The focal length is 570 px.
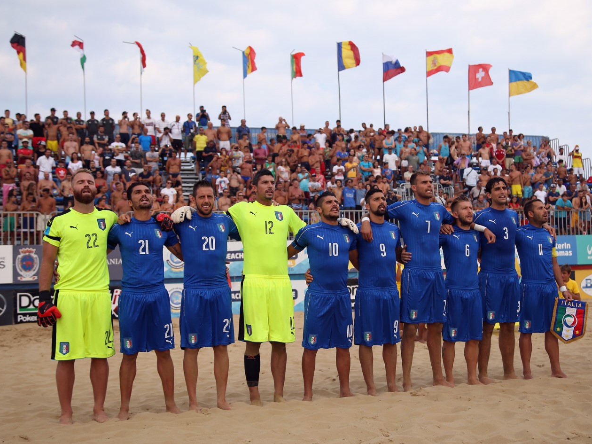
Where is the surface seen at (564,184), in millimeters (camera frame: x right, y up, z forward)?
(10106, 1417, 21576)

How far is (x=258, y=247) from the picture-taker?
644cm

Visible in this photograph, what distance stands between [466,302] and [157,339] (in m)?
3.79

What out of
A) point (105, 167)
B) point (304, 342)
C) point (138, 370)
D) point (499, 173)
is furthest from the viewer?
point (499, 173)

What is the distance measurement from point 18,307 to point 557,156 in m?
22.2

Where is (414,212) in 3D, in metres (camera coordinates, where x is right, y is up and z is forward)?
(1.47, 0.12, 7.11)

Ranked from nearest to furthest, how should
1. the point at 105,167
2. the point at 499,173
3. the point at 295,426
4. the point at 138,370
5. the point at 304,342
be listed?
1. the point at 295,426
2. the point at 304,342
3. the point at 138,370
4. the point at 105,167
5. the point at 499,173

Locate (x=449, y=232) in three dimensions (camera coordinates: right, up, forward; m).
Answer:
(1.96, -0.14, 7.29)

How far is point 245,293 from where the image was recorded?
6365mm

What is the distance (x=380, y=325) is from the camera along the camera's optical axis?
672 centimetres

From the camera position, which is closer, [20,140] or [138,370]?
[138,370]

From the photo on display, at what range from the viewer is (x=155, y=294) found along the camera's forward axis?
6.13 meters

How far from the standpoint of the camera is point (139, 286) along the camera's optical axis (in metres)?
6.10

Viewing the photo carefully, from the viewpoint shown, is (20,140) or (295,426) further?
(20,140)

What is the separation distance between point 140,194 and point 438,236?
3.61m

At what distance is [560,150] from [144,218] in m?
22.8

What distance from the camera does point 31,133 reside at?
17.4 meters

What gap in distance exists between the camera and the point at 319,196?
22.5 ft

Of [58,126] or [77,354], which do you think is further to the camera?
[58,126]

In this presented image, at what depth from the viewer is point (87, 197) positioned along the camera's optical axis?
19.7 feet

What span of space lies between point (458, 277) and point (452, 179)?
14101 millimetres

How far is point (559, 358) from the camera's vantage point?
8862 mm

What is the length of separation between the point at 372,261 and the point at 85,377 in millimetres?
4817
